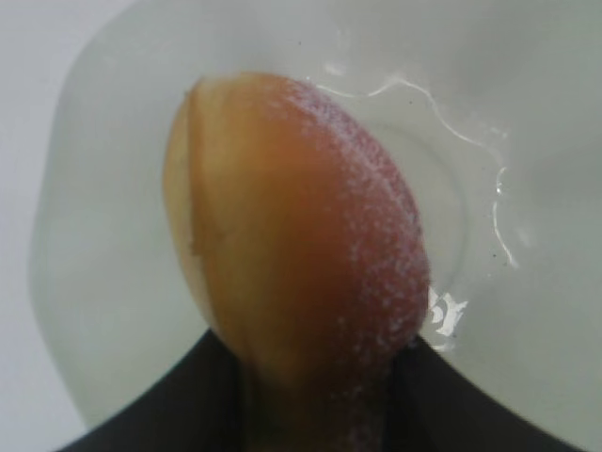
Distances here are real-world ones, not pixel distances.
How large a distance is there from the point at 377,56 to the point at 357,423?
13.6cm

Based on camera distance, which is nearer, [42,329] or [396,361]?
[396,361]

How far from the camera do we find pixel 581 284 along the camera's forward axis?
0.172 metres

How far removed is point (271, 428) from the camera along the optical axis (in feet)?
0.297

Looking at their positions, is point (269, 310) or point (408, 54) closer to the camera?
point (269, 310)

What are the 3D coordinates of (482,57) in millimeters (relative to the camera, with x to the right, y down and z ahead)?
(67, -57, 174)

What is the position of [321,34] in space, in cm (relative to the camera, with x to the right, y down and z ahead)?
(0.7, -6.5, 17.1)

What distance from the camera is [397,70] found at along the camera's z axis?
18.5cm

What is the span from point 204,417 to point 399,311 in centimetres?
4.0

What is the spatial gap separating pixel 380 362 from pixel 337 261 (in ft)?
0.082

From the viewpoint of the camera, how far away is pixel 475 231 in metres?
0.194

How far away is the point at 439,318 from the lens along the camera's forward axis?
19.3 cm

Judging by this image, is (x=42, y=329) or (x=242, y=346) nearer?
(x=242, y=346)

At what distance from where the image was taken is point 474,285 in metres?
0.194

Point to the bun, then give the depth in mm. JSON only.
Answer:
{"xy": [293, 264], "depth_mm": 81}

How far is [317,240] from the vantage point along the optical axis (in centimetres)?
8.2

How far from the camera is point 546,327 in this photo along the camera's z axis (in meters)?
0.171
